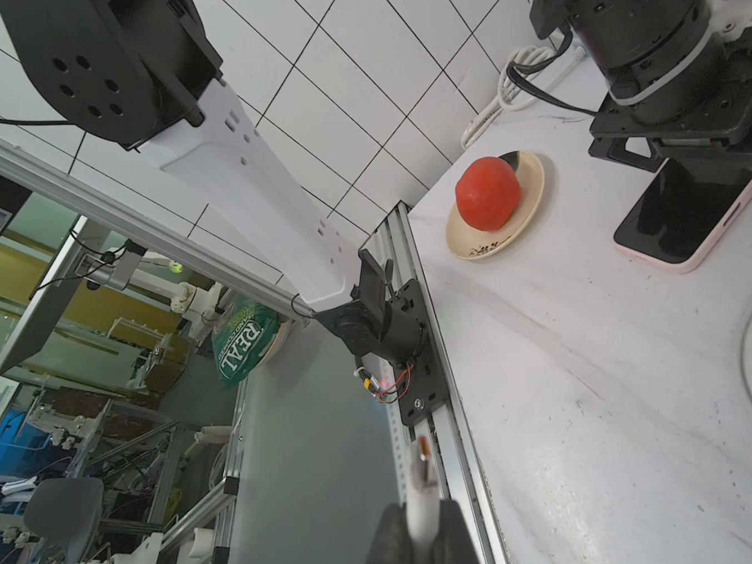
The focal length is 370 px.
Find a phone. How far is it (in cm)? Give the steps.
Position in the image: (683, 214)
Opposite edges: (650, 184), (722, 234)
Apparent size = √((722 − 650)² + (234 − 184)²) = 88 px
Real size ≈ 7.7 cm
Distance = focal length × real size ÷ apparent size = 370 × 7.7 ÷ 88 = 32.4 cm
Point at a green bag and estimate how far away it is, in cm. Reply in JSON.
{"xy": [248, 325], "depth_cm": 77.8}
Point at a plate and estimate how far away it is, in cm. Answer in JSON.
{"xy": [471, 244], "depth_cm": 49.5}
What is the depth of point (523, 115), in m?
0.552
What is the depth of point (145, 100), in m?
0.212
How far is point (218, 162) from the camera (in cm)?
25.5
